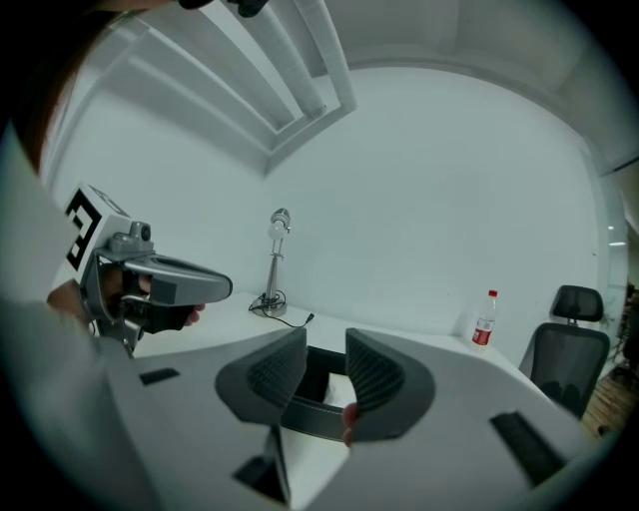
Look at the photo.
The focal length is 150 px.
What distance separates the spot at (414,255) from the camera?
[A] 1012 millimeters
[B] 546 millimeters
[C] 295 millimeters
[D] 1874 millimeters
B
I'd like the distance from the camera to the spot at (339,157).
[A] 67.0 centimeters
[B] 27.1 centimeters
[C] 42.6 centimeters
A
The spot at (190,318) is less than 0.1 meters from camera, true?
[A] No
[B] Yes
A
